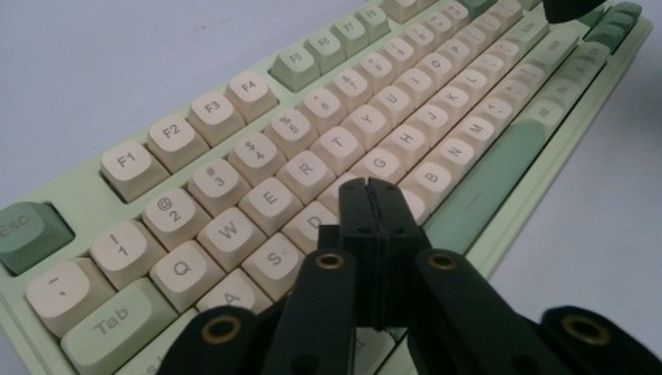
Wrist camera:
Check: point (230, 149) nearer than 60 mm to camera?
No.
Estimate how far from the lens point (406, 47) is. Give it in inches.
7 in or so.
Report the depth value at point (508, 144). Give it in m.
Maybe 0.15 m.
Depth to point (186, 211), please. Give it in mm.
114 mm.
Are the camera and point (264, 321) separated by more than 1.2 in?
Yes.
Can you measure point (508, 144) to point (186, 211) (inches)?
I'd say 5 in.
